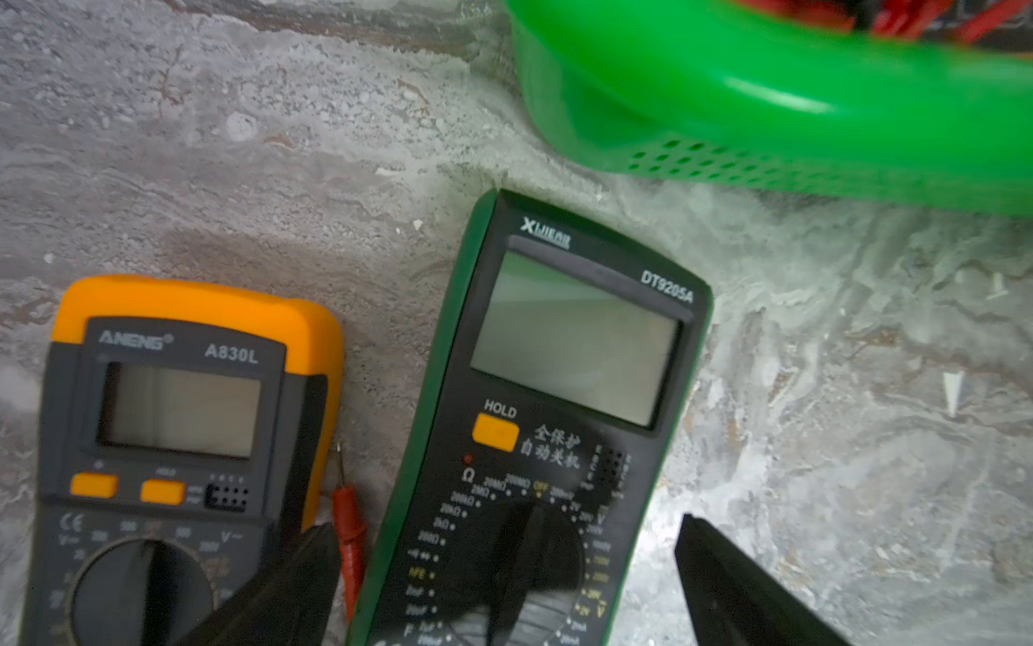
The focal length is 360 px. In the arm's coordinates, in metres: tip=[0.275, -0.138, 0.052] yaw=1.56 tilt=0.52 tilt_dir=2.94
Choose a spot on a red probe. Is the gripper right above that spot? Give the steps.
Red probe: pixel (349, 526)
Going straight down, the gripper lands at: (504, 520)
Gap right in the image ~ -0.050 m
Gap up in the image ~ -0.011 m
Image right, in the arm's axes = (cos(yaw), sin(yaw)) = (cos(1.56), sin(1.56)) = (0.011, 1.000)
Image up, in the arm's axes = (-sin(yaw), cos(yaw)) = (-1.000, 0.011)
Move = gap right * image right + gap up * image up = -0.050 * (0.011, 1.000) + (-0.011) * (-1.000, 0.011) = (0.010, -0.050) m
Target = tip + move = (0.275, -0.138) + (0.010, -0.050) = (0.285, -0.188) m
Length of the move = sqrt(0.010**2 + (-0.050)**2) = 0.051 m
Lined up (within 0.02 m)? 0.051 >= 0.02, so no
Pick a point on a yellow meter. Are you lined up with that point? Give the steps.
Yellow meter: pixel (179, 402)
Going straight down, the gripper lands at: (504, 520)
Gap right in the image ~ -0.088 m
Gap up in the image ~ 0.033 m
Image right, in the arm's axes = (cos(yaw), sin(yaw)) = (cos(1.56), sin(1.56)) = (0.011, 1.000)
Image up, in the arm's axes = (-sin(yaw), cos(yaw)) = (-1.000, 0.011)
Move = gap right * image right + gap up * image up = -0.088 * (0.011, 1.000) + 0.033 * (-1.000, 0.011) = (-0.034, -0.088) m
Target = tip + move = (0.275, -0.138) + (-0.034, -0.088) = (0.241, -0.226) m
Length of the move = sqrt((-0.034)**2 + (-0.088)**2) = 0.094 m
Lined up (within 0.02 m)? 0.094 >= 0.02, so no
